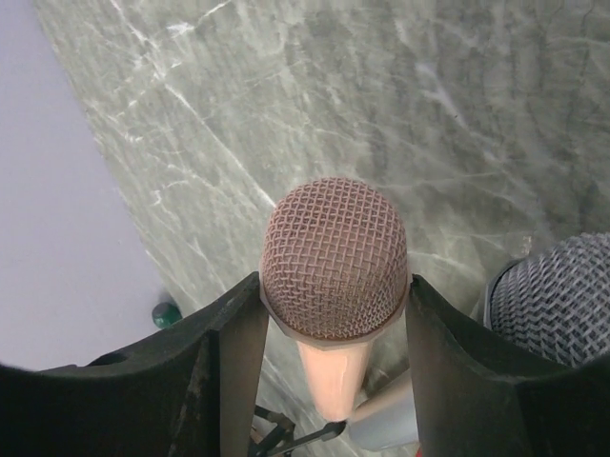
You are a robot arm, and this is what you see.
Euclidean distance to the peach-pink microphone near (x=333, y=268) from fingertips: 3.6 cm.
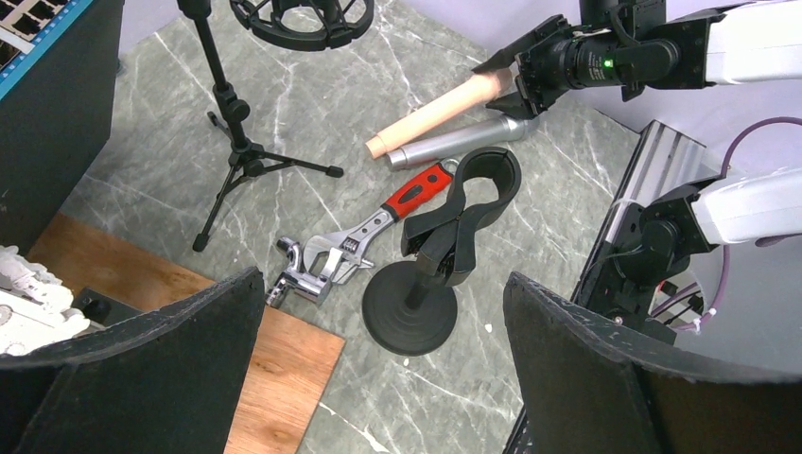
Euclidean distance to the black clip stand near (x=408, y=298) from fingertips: 30.7 cm.
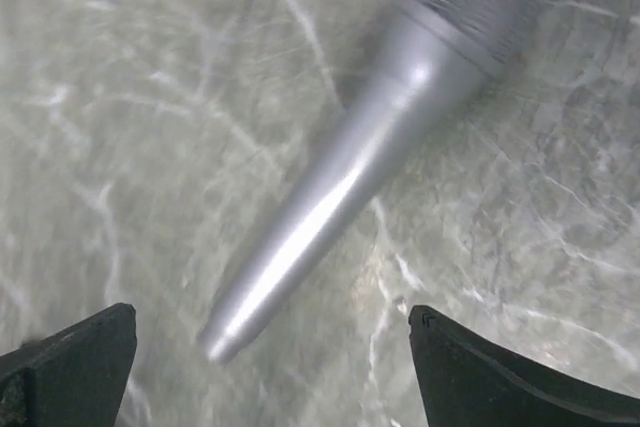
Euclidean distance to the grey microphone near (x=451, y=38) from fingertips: 13.9 cm.
